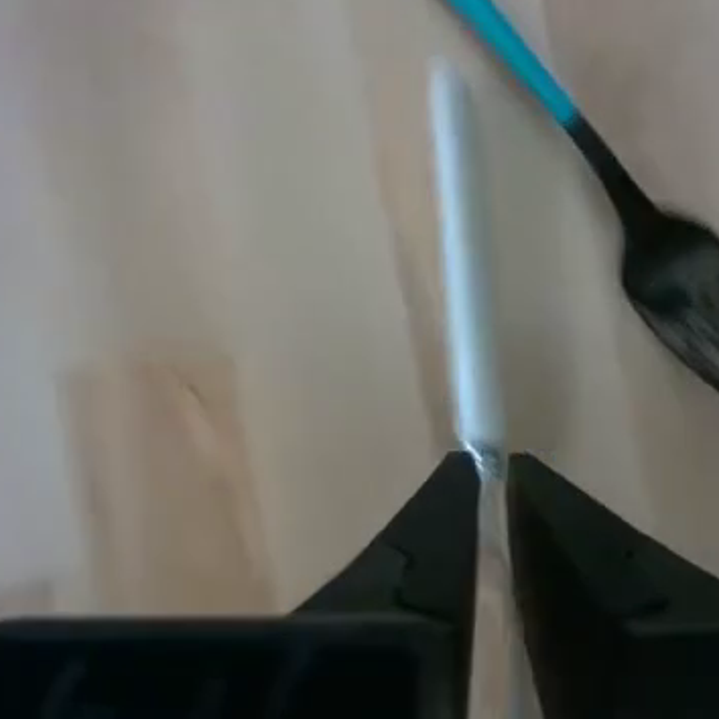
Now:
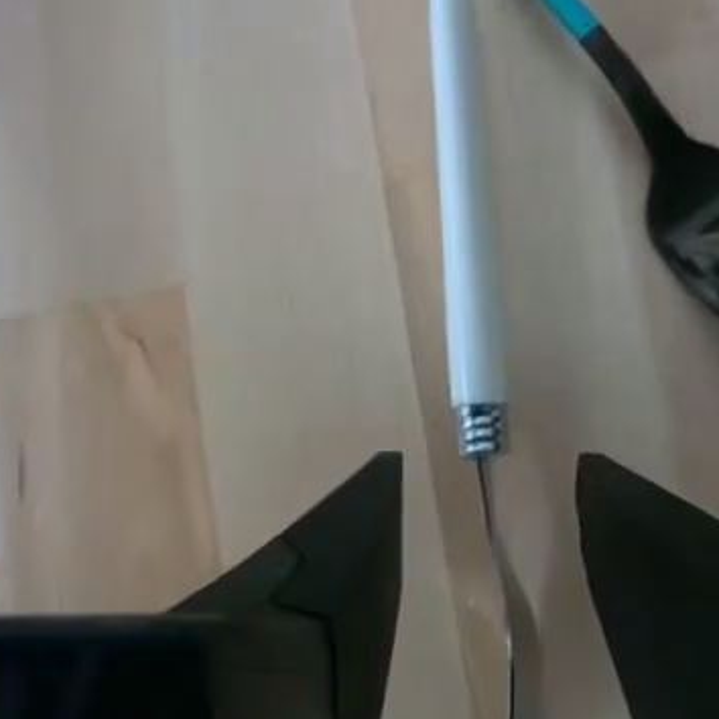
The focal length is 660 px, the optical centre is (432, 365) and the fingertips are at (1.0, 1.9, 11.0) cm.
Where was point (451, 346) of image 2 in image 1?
[457, 392]
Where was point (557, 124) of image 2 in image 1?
[542, 187]
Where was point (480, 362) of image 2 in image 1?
[484, 411]
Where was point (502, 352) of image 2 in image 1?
[503, 403]
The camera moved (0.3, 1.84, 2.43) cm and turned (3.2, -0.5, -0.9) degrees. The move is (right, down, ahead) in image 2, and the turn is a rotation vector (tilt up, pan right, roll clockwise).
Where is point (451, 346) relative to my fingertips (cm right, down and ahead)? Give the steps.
Match in image 1: (457, 392)
Lens distortion: small
Without the rotation = (457, 392) rotated by (-3.2, 0.5, 0.9) degrees = (462, 429)
Parallax in y = 429 - 346 = 83 px
Pixels from centre = 429 - 365 = 64 px
Depth = (focal length * move down - pixels from centre * move ahead) / parallax = (660 * 1.84 - 64 * 2.43) / 83 = (1214.4 - 155.52) / 83 = 1058.88 / 83 = 12.8 cm
Right of the camera = (x - centre x) * depth / focal length = (451 - 432) * 12.8 / 660 = 0.4 cm
Down from the camera = (y - centre y) * depth / focal length = (346 - 365) * 12.8 / 660 = -0.4 cm
From the fingertips = (right, down, depth) - fingertips = (0.4, -0.4, 12.8) - (1.0, 1.9, 11.0) = (-0.6, -2.3, 1.8) cm
Between the fingers? no
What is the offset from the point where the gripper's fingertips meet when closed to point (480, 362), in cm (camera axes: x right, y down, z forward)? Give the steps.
Match in image 1: (484, 411)
Lens distortion: small
Without the rotation = (484, 411) rotated by (-3.2, 0.5, 0.9) degrees = (489, 449)
Parallax in y = 449 - 362 = 87 px
Pixels from centre = 449 - 365 = 84 px
Depth = (focal length * move down - pixels from centre * move ahead) / parallax = (660 * 1.84 - 84 * 2.43) / 87 = (1214.4 - 204.12) / 87 = 1010.28 / 87 = 11.6 cm
Right of the camera = (x - centre x) * depth / focal length = (480 - 432) * 11.6 / 660 = 0.8 cm
Down from the camera = (y - centre y) * depth / focal length = (362 - 365) * 11.6 / 660 = -0.1 cm
From the fingertips = (right, down, depth) - fingertips = (0.8, -0.1, 11.6) - (1.0, 1.9, 11.0) = (-0.2, -2.0, 0.6) cm
Between the fingers? maybe
